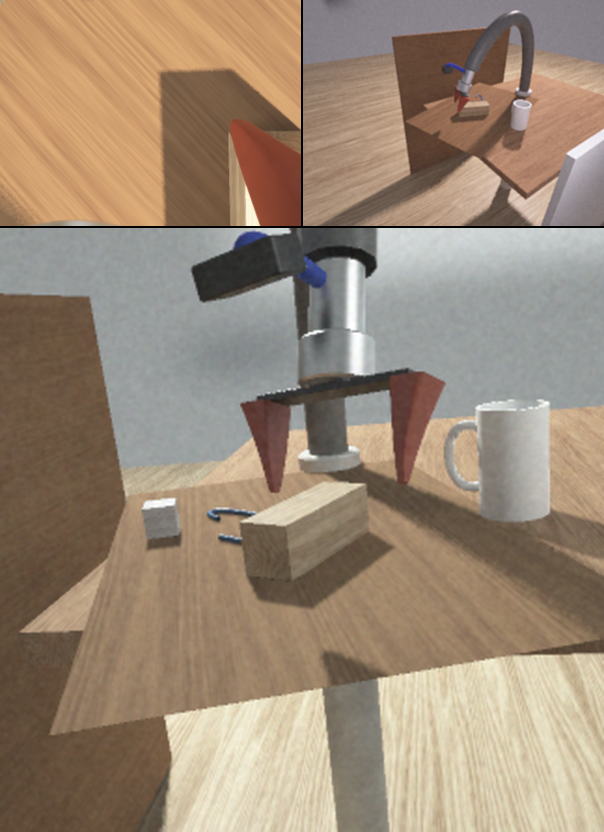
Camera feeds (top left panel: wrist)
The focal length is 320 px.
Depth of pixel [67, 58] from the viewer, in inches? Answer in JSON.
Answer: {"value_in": 9.0}
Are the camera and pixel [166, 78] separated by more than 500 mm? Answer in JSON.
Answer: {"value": false}
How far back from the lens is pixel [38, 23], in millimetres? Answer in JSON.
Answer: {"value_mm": 224}
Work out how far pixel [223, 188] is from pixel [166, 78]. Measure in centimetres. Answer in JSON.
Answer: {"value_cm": 8.7}
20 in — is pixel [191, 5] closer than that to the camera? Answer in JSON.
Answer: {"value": true}
